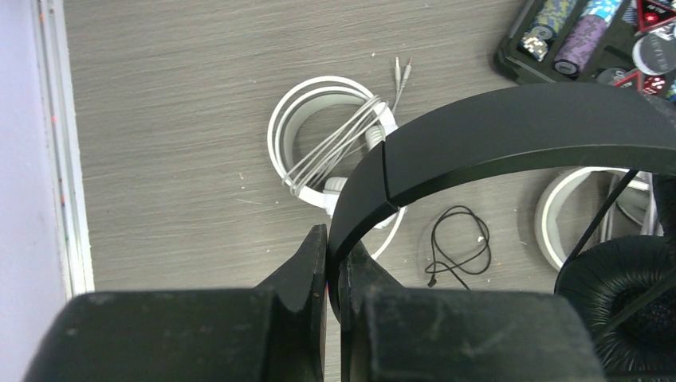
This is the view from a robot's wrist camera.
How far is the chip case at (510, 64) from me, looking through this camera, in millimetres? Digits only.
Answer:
481
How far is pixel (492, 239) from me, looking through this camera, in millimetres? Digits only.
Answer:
513
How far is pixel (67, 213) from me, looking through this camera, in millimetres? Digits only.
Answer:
540
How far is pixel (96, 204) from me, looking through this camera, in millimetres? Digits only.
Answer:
520
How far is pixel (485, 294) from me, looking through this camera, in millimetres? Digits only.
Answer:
33
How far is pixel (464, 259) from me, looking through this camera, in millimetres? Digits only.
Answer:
513
